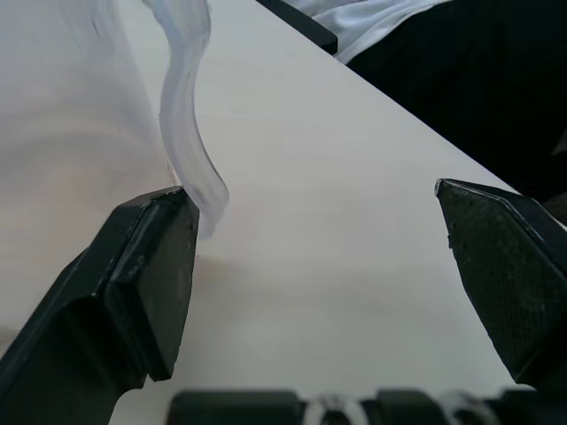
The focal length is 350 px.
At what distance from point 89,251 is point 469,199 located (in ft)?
0.268

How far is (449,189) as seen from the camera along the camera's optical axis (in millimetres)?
92

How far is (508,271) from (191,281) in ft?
0.227

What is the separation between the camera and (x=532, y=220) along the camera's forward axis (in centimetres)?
6.5

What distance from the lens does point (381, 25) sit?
0.471 m

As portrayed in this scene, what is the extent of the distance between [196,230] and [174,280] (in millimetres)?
19

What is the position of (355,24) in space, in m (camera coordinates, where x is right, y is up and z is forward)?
(0.106, 0.268, 0.505)

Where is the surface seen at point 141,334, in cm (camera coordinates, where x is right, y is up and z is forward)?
(-2.5, -2.2, 6.1)

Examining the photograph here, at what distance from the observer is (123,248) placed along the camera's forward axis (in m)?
0.060

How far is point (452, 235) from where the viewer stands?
90mm

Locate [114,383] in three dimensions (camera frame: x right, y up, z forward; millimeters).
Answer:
(-30, -31, 60)

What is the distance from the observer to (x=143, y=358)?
6.4 cm

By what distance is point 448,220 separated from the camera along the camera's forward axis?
0.092 metres

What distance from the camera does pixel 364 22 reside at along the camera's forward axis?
498 millimetres

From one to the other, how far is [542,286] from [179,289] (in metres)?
0.069

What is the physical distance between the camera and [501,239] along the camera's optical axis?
0.227 feet

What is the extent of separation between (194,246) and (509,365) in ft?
0.239
